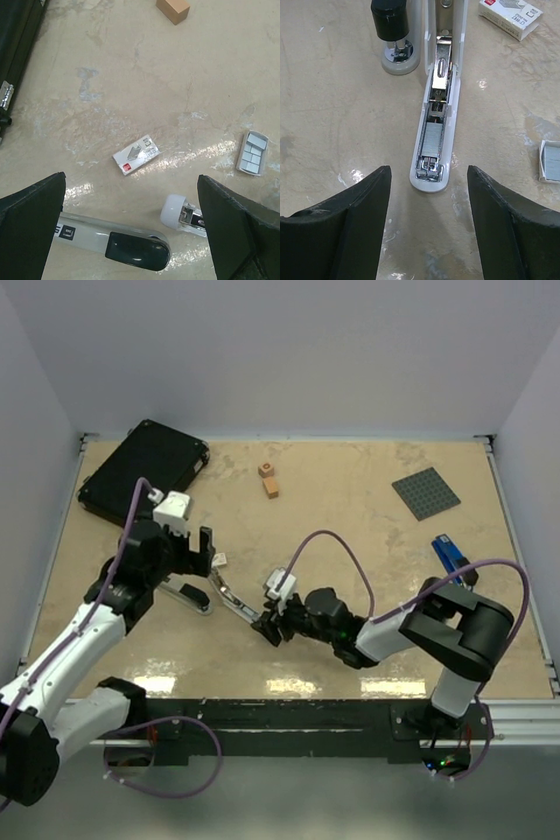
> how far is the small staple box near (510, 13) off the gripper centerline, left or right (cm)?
right 7.6
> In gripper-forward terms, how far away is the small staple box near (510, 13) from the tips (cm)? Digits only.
14.8
